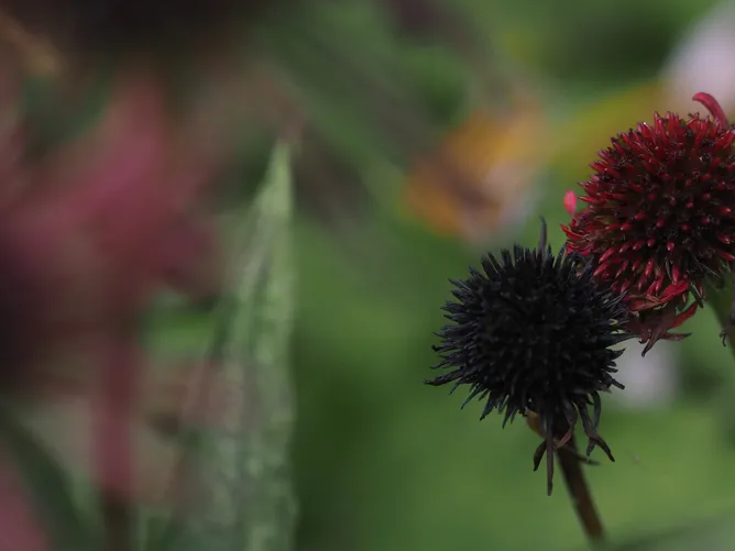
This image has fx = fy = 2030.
the dark spiky flower in foreground at (535, 343) real width (cm) = 3.1
the red flower head at (681, 215) distance from viewpoint (cm) = 30.8
the dark spiky flower in foreground at (535, 343) distance from lens (cm) = 30.2
